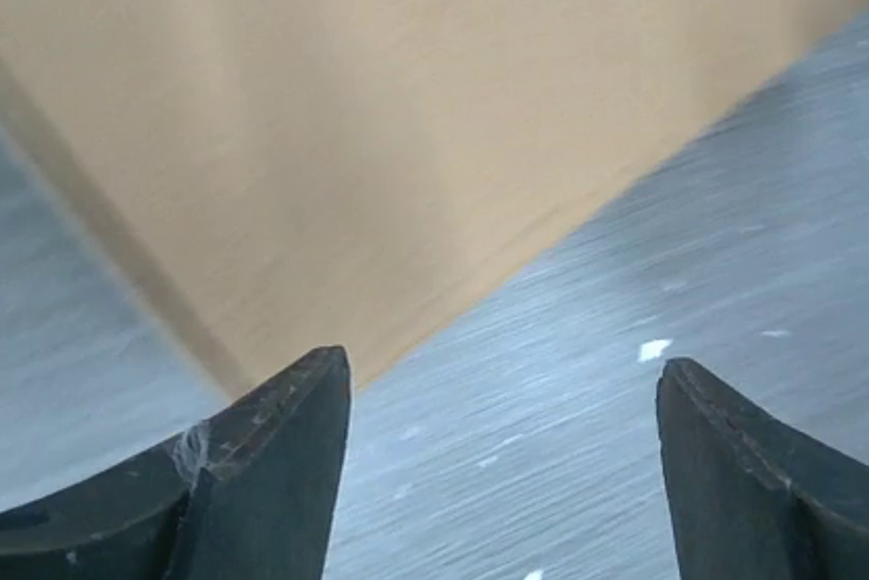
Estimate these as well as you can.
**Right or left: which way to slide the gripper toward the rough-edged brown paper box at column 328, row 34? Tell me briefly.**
Left, judging by the image.

